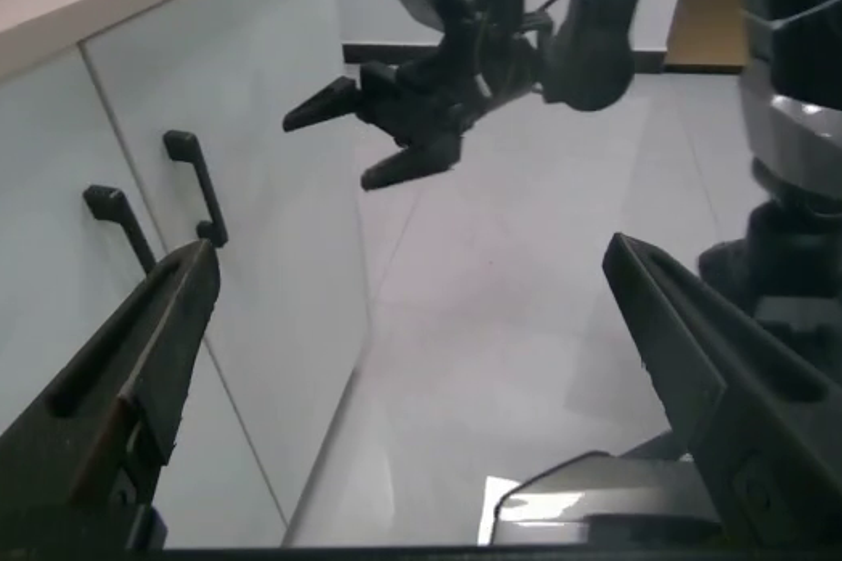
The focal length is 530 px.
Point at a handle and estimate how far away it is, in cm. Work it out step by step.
Position in the image: (108, 204)
Edges: (92, 186), (152, 251)
Size in the image = √((152 − 92)² + (251 − 186)²) = 88 px
Actual size ≈ 5.4 cm
Distance from the camera = focal length × actual size / size in the image = 530 × 5.4 / 88 = 32.5 cm
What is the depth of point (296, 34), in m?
0.569
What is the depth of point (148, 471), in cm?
8.6
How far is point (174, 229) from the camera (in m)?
0.410
